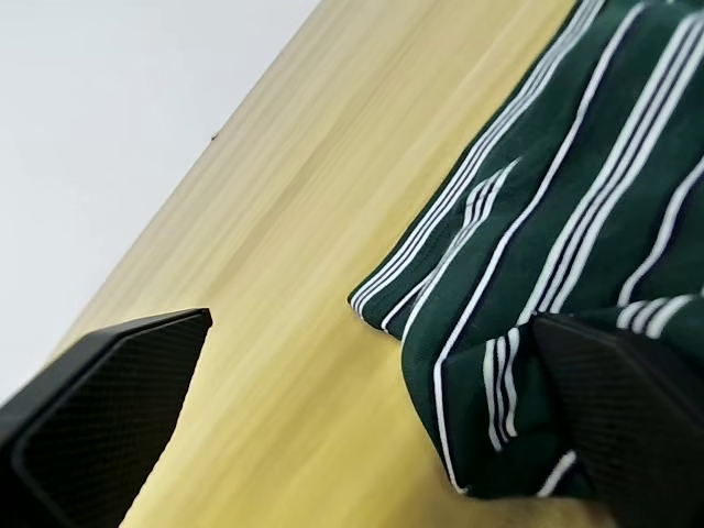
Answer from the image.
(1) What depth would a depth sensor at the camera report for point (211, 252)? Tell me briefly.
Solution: Roughly 34 centimetres.
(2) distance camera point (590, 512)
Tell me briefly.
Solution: About 8 centimetres.
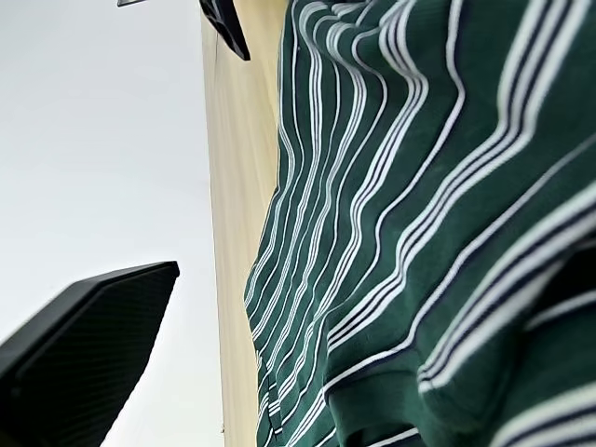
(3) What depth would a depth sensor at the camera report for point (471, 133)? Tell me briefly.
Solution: Roughly 10 centimetres.
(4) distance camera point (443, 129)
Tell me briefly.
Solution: About 11 centimetres.
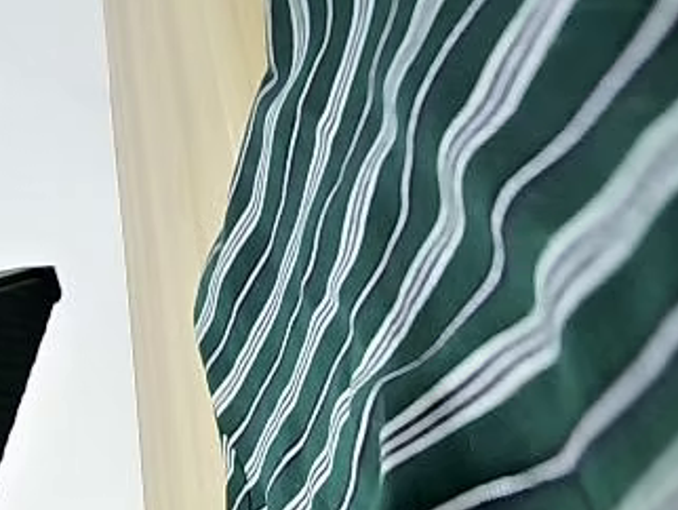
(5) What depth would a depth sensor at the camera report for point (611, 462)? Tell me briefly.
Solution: Roughly 11 centimetres.
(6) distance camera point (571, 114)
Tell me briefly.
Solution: About 11 centimetres.
